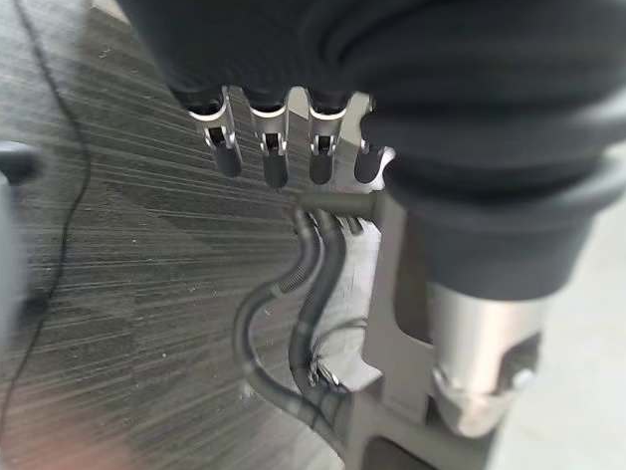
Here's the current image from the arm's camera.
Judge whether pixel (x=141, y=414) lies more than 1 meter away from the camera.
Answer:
no
